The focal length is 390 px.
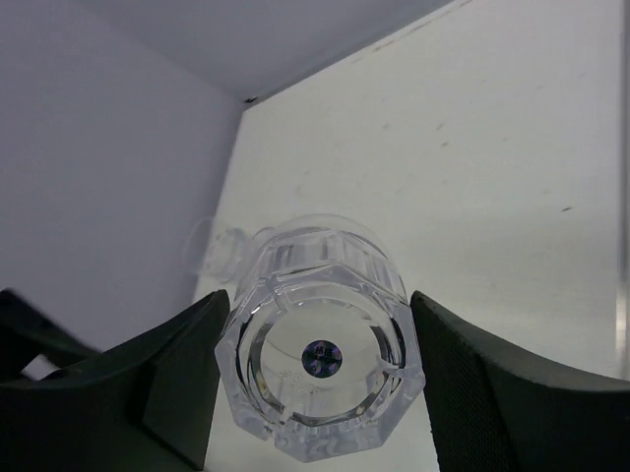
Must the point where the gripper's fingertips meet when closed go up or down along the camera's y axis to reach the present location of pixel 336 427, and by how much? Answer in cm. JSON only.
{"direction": "down", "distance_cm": 3.8}

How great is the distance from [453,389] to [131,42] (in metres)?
0.92

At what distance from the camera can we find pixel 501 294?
34.2 cm

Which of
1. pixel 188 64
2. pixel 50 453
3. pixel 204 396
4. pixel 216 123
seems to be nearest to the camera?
pixel 50 453

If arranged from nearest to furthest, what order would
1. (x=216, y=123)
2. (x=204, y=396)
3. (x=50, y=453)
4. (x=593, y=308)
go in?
(x=50, y=453)
(x=204, y=396)
(x=593, y=308)
(x=216, y=123)

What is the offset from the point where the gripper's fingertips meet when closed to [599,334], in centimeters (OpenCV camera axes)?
(20.4, 5.0, 13.1)

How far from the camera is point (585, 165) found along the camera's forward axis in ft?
1.05

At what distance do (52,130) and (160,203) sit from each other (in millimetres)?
228

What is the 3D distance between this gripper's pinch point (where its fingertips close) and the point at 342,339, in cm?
3.1

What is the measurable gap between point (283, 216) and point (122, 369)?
0.58m

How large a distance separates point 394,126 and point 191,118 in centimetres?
54.3

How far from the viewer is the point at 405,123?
494 mm

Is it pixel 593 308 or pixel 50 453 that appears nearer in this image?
pixel 50 453

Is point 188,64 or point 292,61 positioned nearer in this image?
point 292,61

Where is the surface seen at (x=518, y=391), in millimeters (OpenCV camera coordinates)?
(32, 25, 63)

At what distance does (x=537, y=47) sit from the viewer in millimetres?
382

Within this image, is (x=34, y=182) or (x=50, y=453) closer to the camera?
(x=50, y=453)

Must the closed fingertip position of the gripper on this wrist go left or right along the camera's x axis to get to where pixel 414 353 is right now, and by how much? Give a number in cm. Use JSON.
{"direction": "right", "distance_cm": 3.0}

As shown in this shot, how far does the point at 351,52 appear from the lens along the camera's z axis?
647 mm

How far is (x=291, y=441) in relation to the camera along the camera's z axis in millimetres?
118

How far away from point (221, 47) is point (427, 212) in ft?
1.87

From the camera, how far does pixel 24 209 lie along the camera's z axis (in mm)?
671

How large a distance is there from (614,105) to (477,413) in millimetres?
348

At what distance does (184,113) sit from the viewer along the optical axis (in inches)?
33.65

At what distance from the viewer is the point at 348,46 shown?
0.66 metres

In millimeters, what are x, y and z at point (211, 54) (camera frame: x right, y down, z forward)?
(-228, -383, 783)

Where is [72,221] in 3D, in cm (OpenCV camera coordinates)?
(-46.9, -3.8, 71.8)
